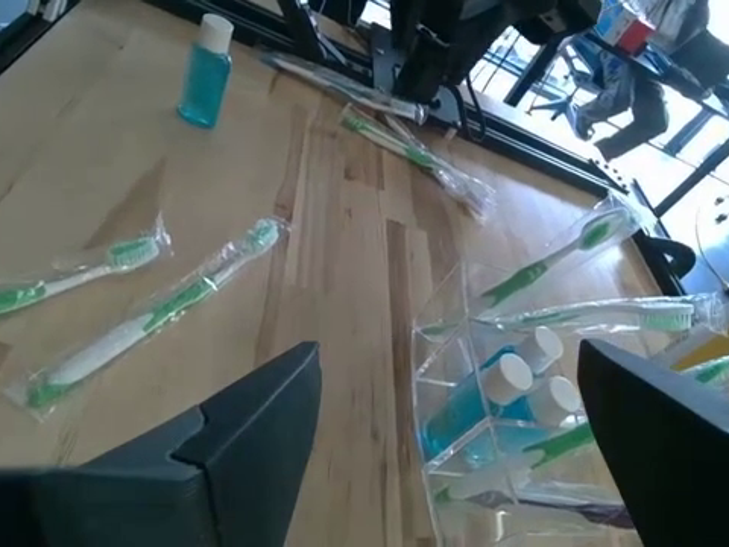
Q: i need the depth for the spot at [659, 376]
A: 8.0 centimeters
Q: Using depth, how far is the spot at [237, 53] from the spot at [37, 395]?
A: 41.4 centimeters
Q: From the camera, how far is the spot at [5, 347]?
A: 26.6 centimeters
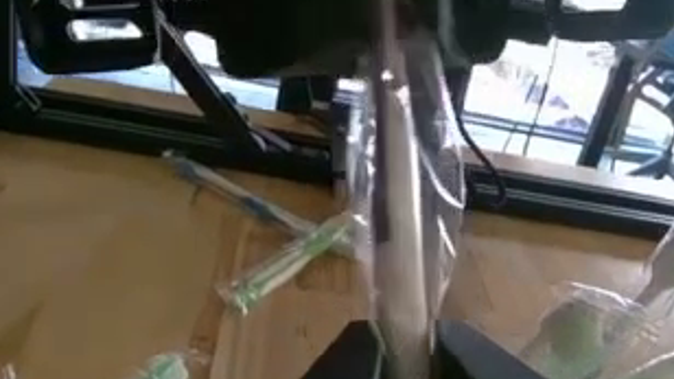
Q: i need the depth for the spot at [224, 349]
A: 40.0 centimeters
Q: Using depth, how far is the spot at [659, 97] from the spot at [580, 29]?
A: 312.5 centimeters
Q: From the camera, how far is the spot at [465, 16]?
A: 17.0 centimeters
